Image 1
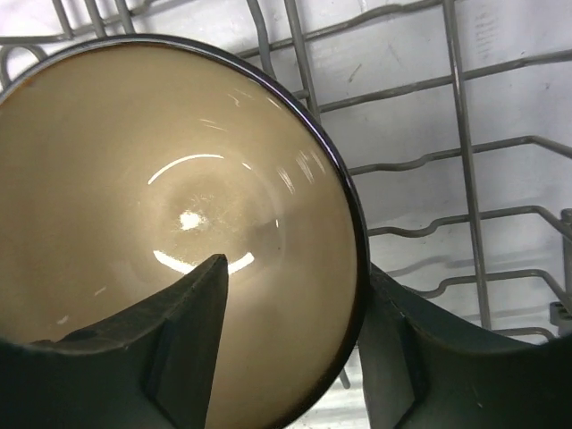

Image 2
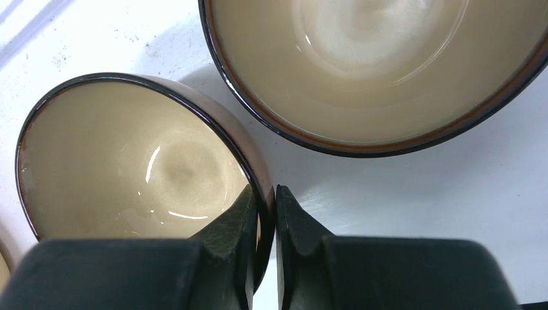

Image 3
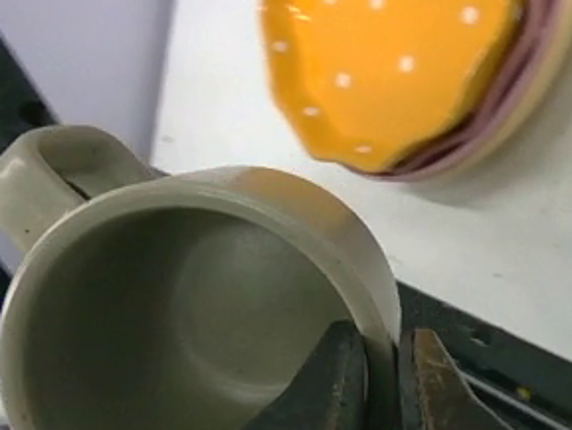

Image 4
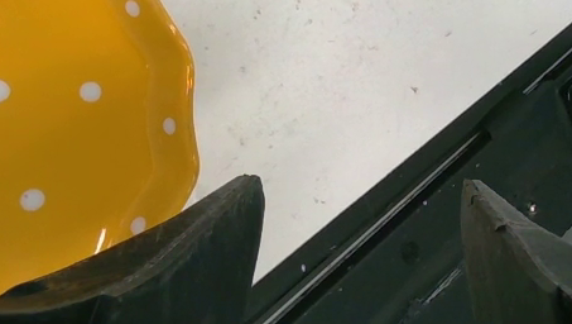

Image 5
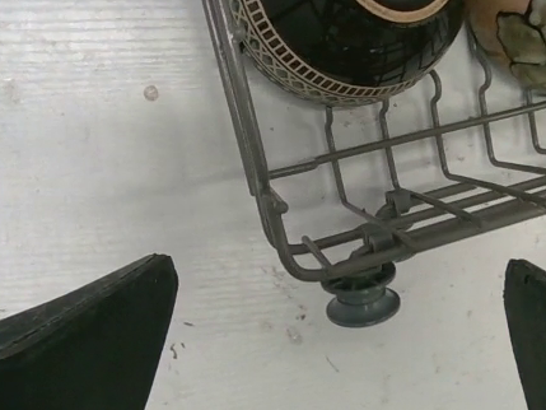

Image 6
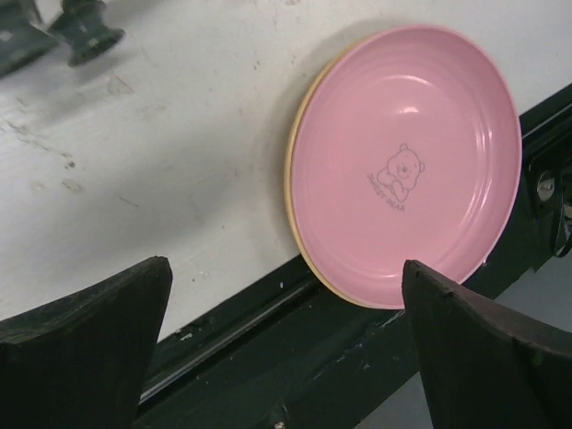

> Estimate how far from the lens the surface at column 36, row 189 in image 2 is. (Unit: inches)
Roughly 5.6 inches
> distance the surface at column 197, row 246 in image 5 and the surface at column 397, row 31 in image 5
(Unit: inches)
Roughly 5.7 inches
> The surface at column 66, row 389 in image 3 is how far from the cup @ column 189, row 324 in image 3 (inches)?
Roughly 1.1 inches
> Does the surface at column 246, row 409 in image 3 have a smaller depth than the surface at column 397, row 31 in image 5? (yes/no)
Yes
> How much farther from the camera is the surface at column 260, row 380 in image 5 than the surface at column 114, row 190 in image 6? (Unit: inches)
3.1 inches
